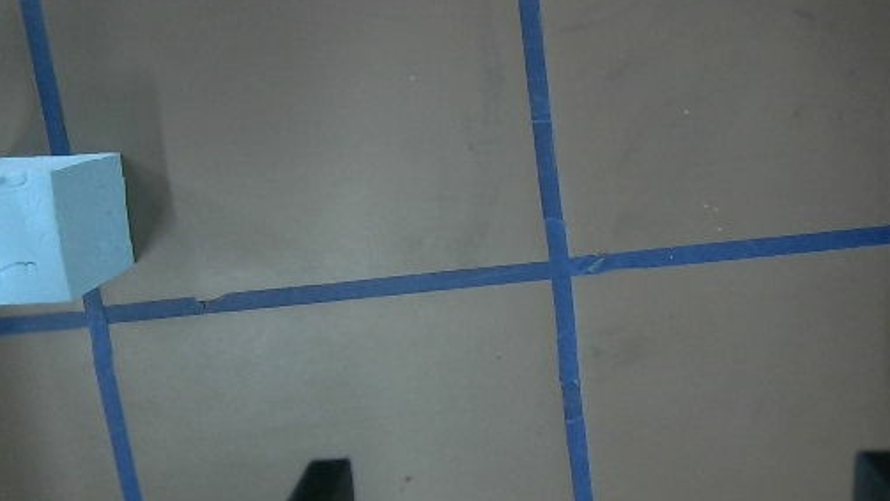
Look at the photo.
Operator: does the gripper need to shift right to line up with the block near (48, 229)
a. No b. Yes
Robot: a
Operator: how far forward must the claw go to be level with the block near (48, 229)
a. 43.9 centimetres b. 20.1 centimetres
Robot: b
